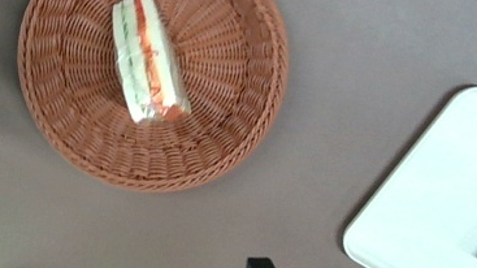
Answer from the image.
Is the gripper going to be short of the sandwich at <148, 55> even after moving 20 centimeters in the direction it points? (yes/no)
Yes.
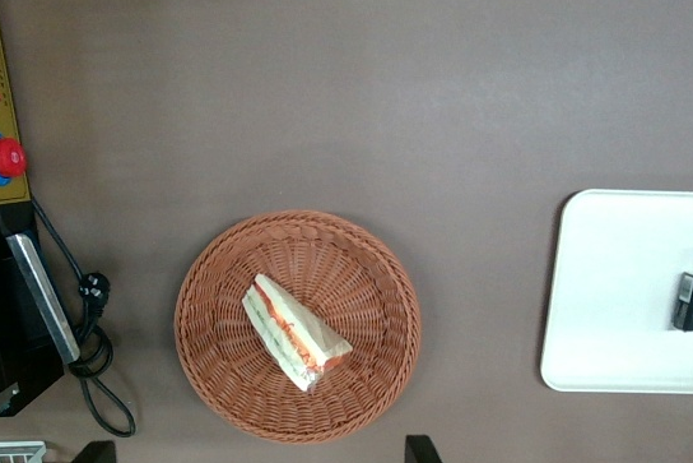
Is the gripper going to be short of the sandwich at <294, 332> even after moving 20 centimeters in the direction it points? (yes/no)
Yes.
